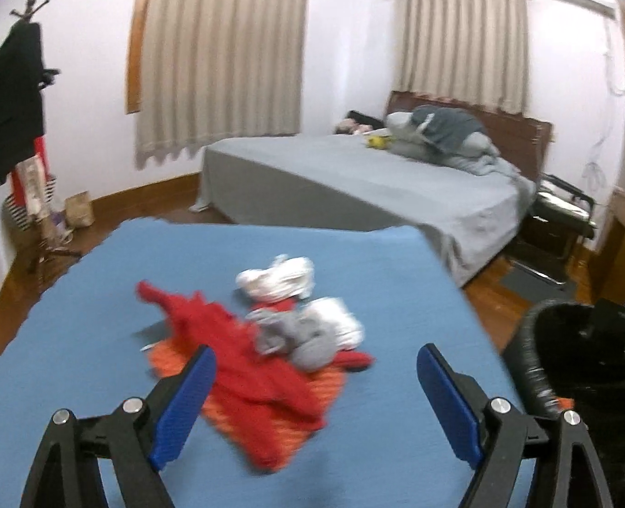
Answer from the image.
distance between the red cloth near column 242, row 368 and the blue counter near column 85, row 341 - 20.4 centimetres
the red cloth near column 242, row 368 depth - 17.3 centimetres
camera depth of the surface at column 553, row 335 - 29.0 centimetres
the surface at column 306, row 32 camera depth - 227.4 centimetres
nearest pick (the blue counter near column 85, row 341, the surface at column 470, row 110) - the blue counter near column 85, row 341
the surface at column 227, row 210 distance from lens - 173.5 centimetres
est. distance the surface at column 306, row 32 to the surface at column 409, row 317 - 309.8 centimetres
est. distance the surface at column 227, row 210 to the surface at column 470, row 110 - 233.8 centimetres
